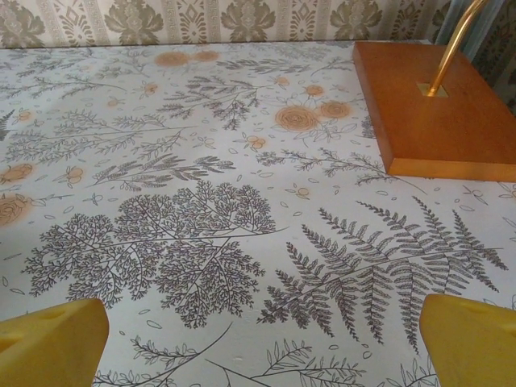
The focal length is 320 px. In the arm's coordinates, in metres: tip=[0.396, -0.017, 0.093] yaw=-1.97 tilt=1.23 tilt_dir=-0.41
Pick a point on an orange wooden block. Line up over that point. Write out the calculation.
Orange wooden block: pixel (457, 135)
Going straight down, the gripper lands at: (257, 382)
Offset right in the picture ≈ 0.161 m
Offset up in the picture ≈ 0.172 m
Picture right, in the arm's axes = (cos(yaw), sin(yaw)) = (cos(-1.97), sin(-1.97)) = (-0.389, -0.921)
Picture up, in the arm's axes = (-sin(yaw), cos(yaw)) = (0.921, -0.389)
Move = offset right * picture right + offset up * picture up = 0.161 * (-0.389, -0.921) + 0.172 * (0.921, -0.389) = (0.096, -0.215) m
Goal = tip + move = (0.396, -0.017) + (0.096, -0.215) = (0.492, -0.232) m
Distance to move = sqrt(0.096^2 + (-0.215)^2) = 0.235 m
Lined up to begin with (within 0.02 m)? 0.235 >= 0.02, so no
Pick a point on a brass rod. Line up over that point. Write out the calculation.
Brass rod: pixel (443, 70)
Going straight down, the gripper lands at: (257, 382)
Offset right in the picture ≈ 0.169 m
Offset up in the picture ≈ 0.242 m
Picture right, in the arm's axes = (cos(yaw), sin(yaw)) = (cos(-1.97), sin(-1.97)) = (-0.389, -0.921)
Picture up, in the arm's axes = (-sin(yaw), cos(yaw)) = (0.921, -0.389)
Move = offset right * picture right + offset up * picture up = 0.169 * (-0.389, -0.921) + 0.242 * (0.921, -0.389) = (0.157, -0.250) m
Goal = tip + move = (0.396, -0.017) + (0.157, -0.250) = (0.553, -0.267) m
Distance to move = sqrt(0.157^2 + (-0.250)^2) = 0.295 m
Lined up to begin with (within 0.02 m)? 0.295 >= 0.02, so no
